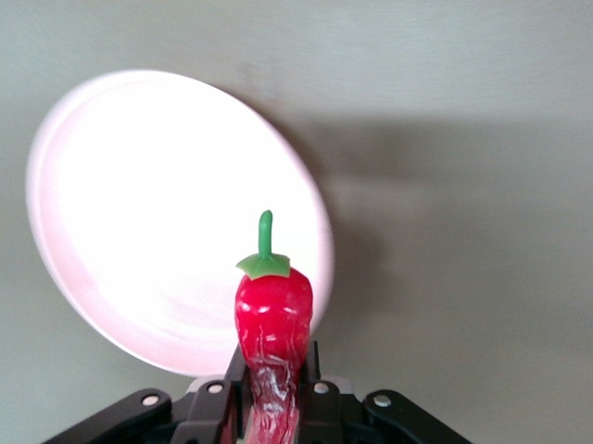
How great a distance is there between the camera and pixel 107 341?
30.6 cm

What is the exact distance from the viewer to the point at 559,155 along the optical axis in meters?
0.18

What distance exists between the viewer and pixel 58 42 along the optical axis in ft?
0.73

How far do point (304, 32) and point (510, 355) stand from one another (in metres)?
0.23

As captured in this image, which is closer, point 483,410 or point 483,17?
point 483,17

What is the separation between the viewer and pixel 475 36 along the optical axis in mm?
174

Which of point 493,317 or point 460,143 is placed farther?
point 493,317

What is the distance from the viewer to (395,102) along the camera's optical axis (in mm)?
193

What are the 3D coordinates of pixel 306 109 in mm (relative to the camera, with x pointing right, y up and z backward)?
(4, 67, -205)

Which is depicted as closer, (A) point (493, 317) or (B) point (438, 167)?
(B) point (438, 167)

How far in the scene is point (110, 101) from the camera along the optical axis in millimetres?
211

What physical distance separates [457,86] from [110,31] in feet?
0.66

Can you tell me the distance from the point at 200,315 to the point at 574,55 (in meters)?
0.27

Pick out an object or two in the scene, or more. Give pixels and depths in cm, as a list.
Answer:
- pale pink plate [158,213]: 24.3 cm
- red chili pepper [272,309]: 12.3 cm

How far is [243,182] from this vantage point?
0.726 ft

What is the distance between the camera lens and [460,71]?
0.595 feet

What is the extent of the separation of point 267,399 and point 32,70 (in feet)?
0.83

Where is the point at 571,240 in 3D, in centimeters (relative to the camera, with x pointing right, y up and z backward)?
(15.0, -0.8, -19.6)
